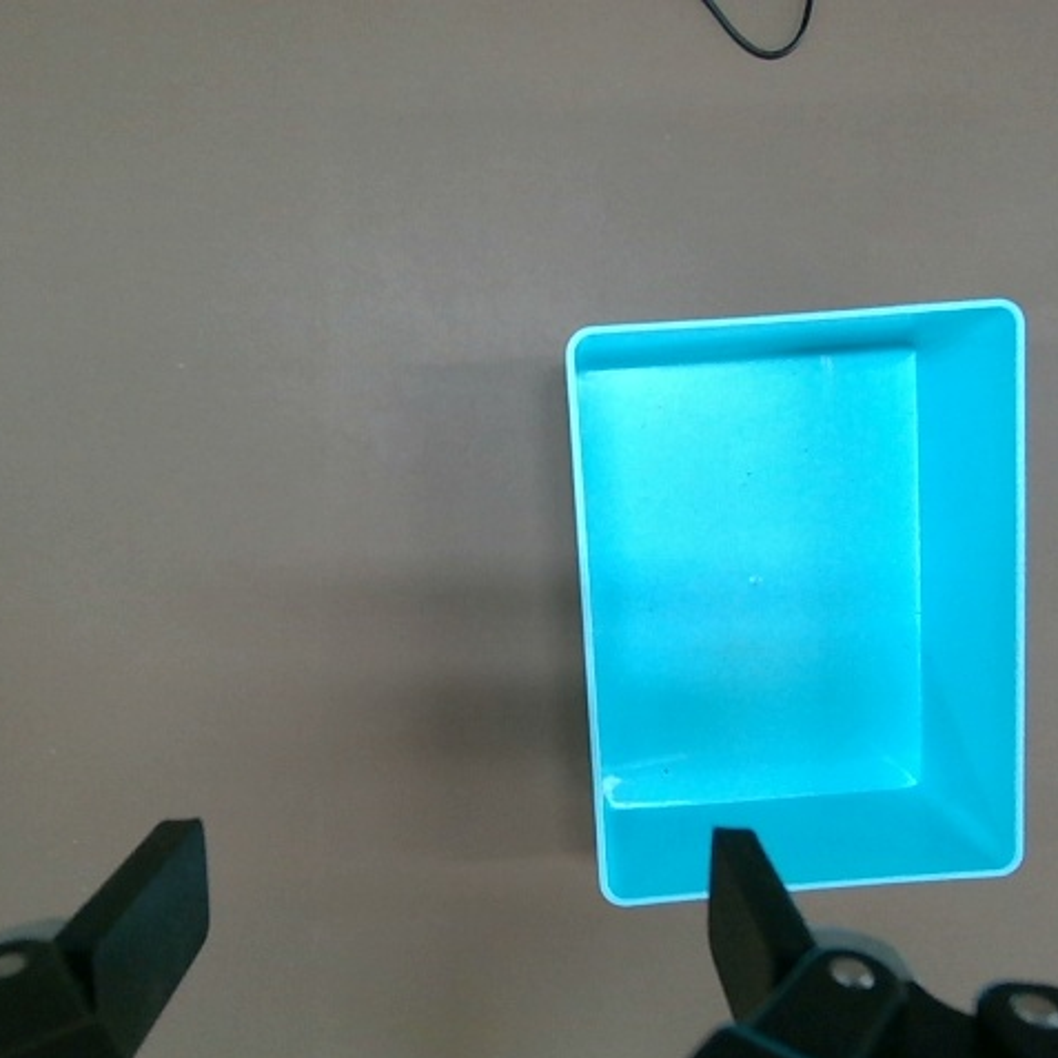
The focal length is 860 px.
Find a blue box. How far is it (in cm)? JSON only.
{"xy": [799, 482], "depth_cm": 55.1}
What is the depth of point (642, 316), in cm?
53.9
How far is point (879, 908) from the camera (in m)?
0.586
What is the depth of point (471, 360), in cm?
54.1
